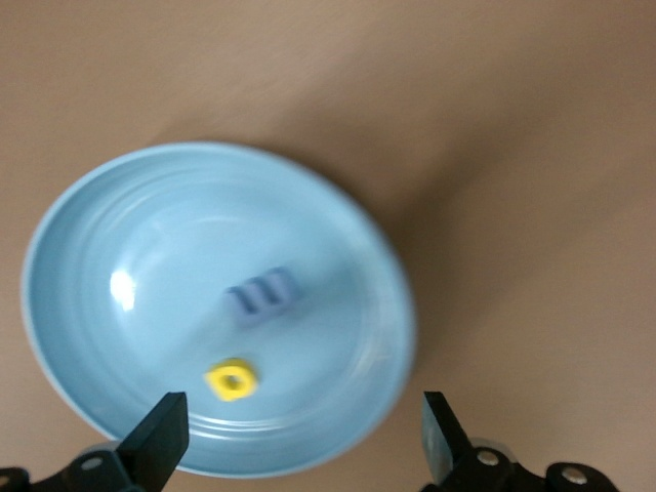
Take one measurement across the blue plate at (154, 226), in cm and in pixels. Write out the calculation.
Actual span ≈ 19.7 cm
Opposite edges: (39, 225), (400, 392)
Apparent span = √((400 - 39)² + (392 - 225)²) = 398 px
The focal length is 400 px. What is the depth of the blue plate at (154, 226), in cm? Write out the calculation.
Depth = focal length · actual span / apparent span = 400 · 19.7 / 398 = 19.8 cm
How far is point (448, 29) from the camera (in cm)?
17.3
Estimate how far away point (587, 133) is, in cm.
18.6
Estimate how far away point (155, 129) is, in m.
0.190
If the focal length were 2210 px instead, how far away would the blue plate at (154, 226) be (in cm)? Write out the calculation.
Depth = focal length · actual span / apparent span = 2210 · 19.7 / 398 = 109.4 cm
